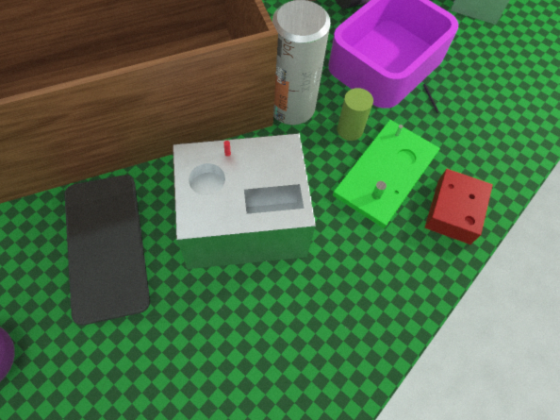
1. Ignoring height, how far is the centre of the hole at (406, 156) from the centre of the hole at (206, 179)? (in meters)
0.215 meters
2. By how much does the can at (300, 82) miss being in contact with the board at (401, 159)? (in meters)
0.073 meters
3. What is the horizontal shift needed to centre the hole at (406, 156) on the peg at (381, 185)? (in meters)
0.060 meters
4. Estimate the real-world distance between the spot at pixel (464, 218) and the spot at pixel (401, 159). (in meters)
0.094 meters
